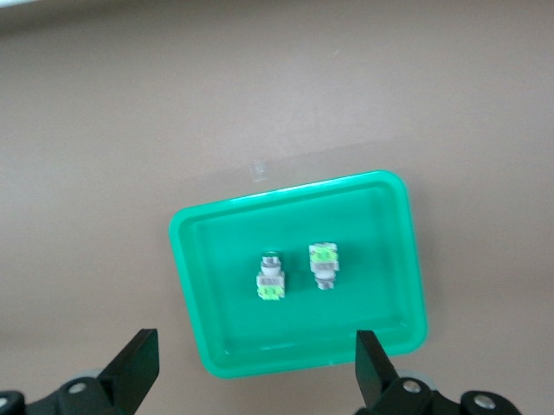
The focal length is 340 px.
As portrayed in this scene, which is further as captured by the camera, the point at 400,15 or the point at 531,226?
the point at 531,226

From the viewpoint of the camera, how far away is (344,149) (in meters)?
0.457

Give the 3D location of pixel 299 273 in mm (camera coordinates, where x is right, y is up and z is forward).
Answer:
(30, -92, 495)

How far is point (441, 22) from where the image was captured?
418 millimetres

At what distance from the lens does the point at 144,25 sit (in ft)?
1.473

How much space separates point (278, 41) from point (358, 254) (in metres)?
0.311

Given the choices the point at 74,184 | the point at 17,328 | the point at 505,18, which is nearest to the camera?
the point at 505,18

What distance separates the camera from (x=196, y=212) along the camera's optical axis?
0.467m

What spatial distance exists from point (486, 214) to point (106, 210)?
0.544 m

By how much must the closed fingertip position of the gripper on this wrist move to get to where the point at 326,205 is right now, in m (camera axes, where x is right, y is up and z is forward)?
(0.077, 0.071, 0.310)

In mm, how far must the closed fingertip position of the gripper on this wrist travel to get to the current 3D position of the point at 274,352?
380

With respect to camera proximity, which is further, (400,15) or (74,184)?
(74,184)

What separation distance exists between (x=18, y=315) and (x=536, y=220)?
80.2 centimetres

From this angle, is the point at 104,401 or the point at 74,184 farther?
the point at 74,184

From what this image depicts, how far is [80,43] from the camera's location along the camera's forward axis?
1.508ft

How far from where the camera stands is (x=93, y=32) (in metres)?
0.456

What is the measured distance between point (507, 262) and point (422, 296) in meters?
0.129

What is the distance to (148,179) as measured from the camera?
487 millimetres

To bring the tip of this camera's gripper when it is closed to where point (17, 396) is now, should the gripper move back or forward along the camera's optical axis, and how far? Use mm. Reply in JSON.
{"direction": "back", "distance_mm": 65}

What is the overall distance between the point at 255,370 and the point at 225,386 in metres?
0.084

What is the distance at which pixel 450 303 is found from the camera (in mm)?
483

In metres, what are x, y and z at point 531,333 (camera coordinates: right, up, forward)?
(0.365, -0.177, 0.482)

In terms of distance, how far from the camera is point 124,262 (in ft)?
1.691

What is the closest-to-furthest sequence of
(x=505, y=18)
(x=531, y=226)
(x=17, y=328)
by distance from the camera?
(x=505, y=18) → (x=531, y=226) → (x=17, y=328)

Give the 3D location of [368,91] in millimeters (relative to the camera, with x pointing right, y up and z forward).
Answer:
(117, 158, 441)

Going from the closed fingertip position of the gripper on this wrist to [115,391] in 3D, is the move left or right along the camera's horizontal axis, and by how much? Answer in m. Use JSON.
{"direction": "left", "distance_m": 0.045}

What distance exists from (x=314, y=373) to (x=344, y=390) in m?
0.054
